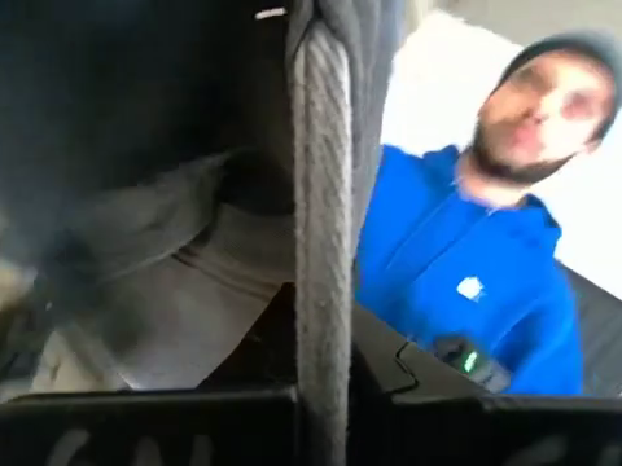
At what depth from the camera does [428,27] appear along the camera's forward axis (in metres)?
3.10

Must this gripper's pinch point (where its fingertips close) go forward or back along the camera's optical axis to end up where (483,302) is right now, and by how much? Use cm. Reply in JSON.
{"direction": "forward", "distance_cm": 58.0}

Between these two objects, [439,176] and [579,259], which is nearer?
[439,176]

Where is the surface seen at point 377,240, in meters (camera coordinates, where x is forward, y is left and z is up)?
(0.729, -0.113, -0.012)

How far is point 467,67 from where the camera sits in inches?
118.33

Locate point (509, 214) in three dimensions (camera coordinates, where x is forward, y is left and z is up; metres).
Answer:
(0.745, -0.343, 0.032)

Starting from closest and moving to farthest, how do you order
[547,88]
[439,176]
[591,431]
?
[591,431] → [547,88] → [439,176]

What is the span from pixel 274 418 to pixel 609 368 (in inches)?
80.46

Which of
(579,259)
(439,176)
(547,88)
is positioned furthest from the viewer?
(579,259)

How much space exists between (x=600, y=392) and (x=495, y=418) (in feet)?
6.58

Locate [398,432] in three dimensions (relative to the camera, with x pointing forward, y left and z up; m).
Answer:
(0.054, -0.011, -0.026)

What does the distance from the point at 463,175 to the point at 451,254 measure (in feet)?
0.47

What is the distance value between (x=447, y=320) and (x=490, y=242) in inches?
6.14

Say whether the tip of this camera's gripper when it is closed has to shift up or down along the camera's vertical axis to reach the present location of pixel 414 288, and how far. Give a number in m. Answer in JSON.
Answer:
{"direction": "down", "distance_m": 0.070}

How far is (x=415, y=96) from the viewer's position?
299.5 cm

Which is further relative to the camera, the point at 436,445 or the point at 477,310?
the point at 477,310

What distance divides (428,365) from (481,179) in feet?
2.39

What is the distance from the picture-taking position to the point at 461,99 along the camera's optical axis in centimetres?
294.0

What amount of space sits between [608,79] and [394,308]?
0.47m

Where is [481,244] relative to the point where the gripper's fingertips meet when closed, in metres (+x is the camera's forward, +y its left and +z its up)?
(0.613, -0.282, 0.001)

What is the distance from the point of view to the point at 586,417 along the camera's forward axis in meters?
0.04

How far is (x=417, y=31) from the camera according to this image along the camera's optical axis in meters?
3.10

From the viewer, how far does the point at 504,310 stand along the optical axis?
0.69 m

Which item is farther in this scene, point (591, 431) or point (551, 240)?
point (551, 240)

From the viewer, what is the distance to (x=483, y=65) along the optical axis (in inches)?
117.77

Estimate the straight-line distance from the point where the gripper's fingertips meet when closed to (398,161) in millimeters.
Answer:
711

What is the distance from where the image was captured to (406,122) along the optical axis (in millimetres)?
2912
